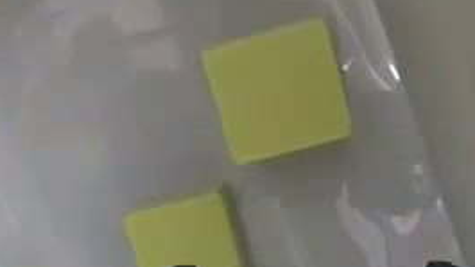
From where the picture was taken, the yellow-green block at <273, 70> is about 15 centimeters away.
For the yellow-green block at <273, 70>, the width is 3 centimeters.
